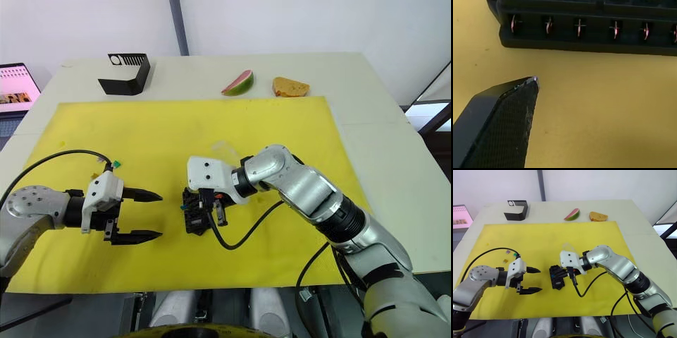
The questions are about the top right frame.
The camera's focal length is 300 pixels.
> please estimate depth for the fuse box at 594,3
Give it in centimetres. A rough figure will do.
12 cm
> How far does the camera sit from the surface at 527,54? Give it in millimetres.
141 mm
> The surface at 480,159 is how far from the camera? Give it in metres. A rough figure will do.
0.07 m
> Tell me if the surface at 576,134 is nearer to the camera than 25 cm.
yes
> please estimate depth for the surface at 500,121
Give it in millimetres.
74 mm
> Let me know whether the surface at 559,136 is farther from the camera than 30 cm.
no
